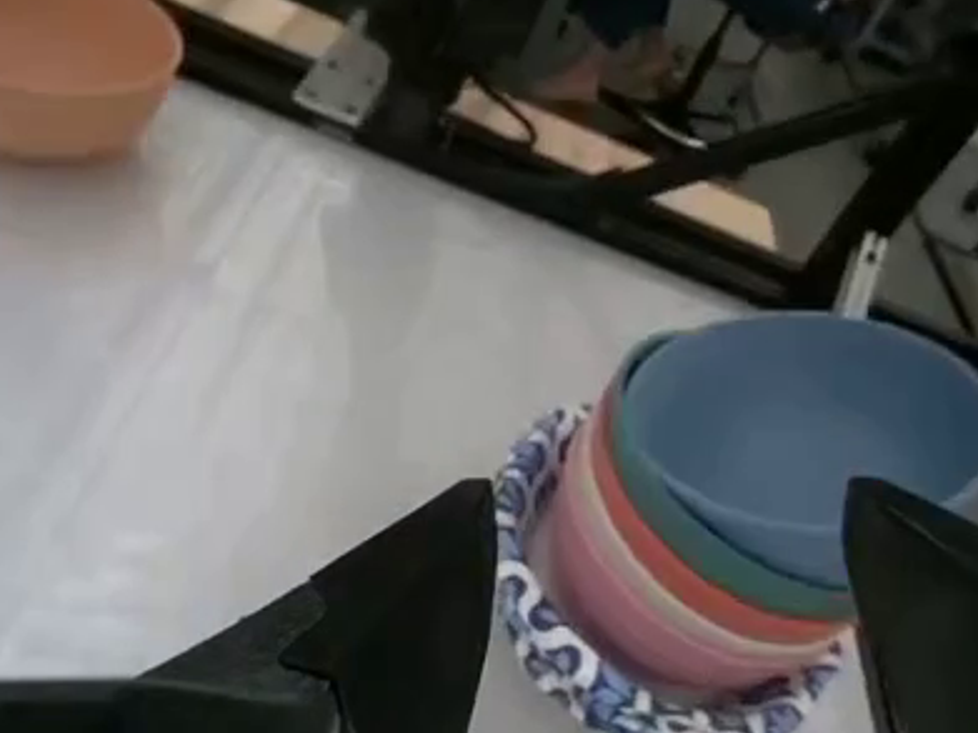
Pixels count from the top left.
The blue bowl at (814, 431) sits 30.3 centimetres from the gripper's fingertips.
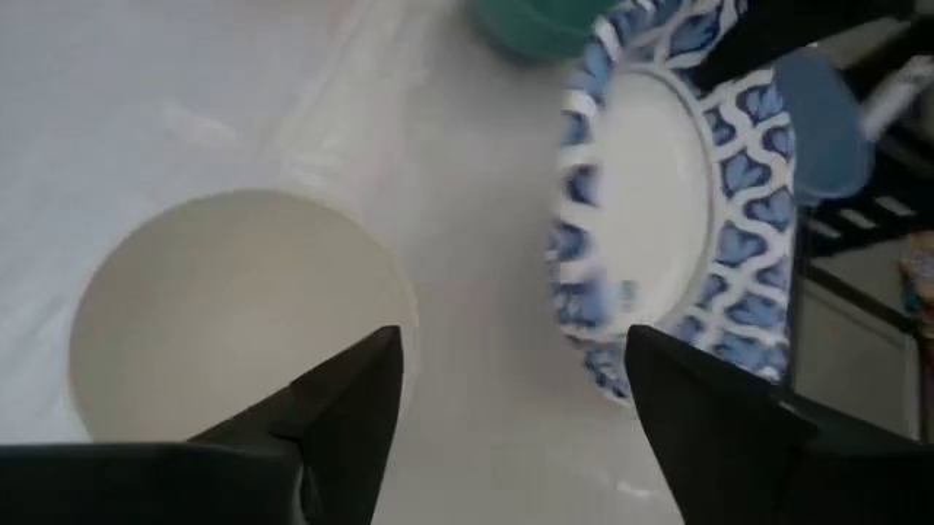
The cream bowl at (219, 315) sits 23.8 centimetres from the gripper's fingertips.
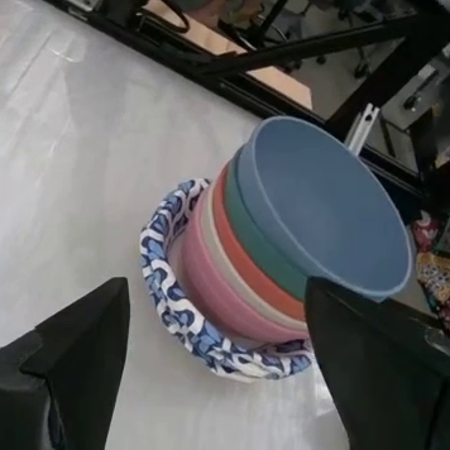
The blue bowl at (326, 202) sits 28.9 centimetres from the gripper's fingertips.
